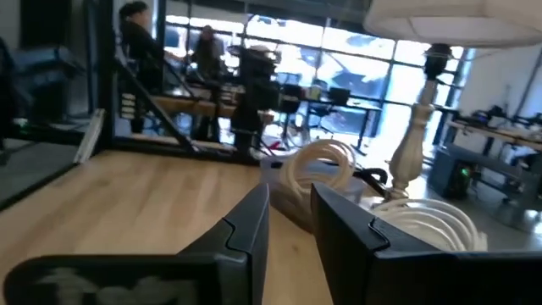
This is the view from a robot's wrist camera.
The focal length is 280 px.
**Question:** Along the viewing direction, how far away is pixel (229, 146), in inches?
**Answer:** 32.7

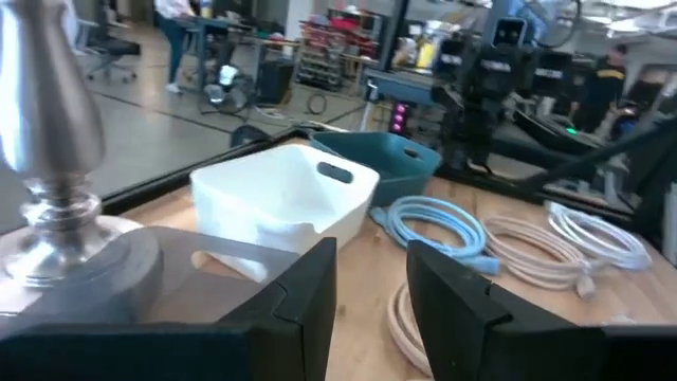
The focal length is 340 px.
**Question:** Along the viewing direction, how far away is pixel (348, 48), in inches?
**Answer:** 146.4

